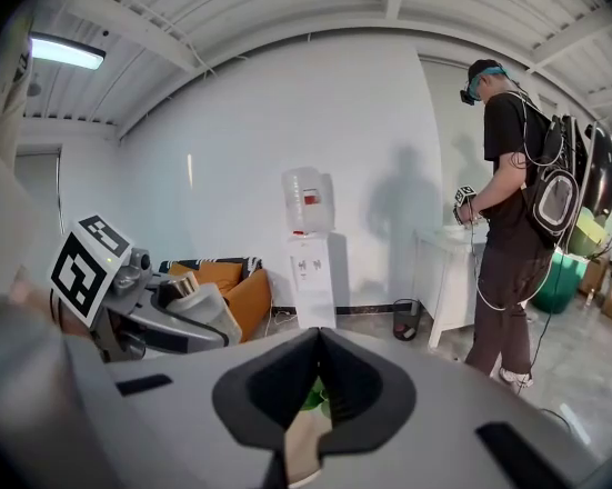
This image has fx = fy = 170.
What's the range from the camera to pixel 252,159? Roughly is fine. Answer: Roughly 1.44 metres.
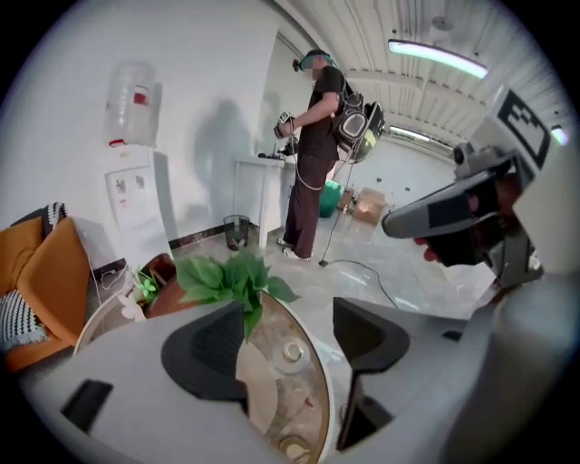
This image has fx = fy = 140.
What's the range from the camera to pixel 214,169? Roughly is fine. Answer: Roughly 1.11 metres.
